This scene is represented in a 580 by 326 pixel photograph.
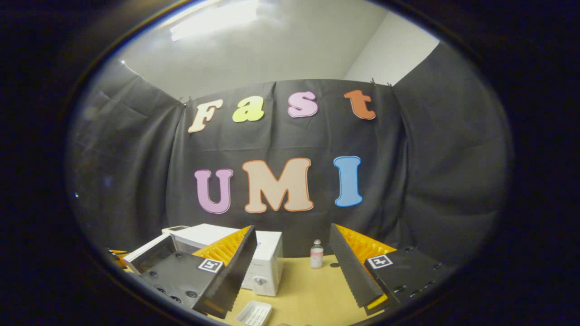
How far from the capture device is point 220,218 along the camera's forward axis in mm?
729

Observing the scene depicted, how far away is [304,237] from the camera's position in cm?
68.6

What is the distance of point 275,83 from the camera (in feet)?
2.993

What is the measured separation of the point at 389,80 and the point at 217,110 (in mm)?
1460

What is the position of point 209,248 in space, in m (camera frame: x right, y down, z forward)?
(-0.065, 0.075, 0.085)

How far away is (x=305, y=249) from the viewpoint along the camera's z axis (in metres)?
0.671

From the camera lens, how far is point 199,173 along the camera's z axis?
0.794 m

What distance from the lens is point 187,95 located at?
0.954 metres

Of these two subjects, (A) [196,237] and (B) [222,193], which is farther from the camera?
(B) [222,193]

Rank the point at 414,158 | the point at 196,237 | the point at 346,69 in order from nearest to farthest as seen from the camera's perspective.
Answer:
the point at 196,237, the point at 414,158, the point at 346,69

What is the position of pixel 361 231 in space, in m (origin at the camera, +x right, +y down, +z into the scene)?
(0.402, 0.422, 0.677)

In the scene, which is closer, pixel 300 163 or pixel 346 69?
pixel 300 163

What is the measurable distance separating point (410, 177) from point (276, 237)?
835 mm

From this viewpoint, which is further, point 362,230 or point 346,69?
point 346,69

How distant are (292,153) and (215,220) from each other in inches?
25.29

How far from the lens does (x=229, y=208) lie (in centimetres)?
73.6

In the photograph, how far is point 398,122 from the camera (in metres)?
0.761

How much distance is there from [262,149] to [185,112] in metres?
0.883

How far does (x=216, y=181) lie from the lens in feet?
2.537

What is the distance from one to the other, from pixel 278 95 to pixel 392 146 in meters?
0.834

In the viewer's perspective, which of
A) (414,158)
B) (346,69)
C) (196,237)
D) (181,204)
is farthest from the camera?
(346,69)

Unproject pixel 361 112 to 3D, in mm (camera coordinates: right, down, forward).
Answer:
(467, -406, 809)

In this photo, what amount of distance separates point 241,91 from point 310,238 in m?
1.219
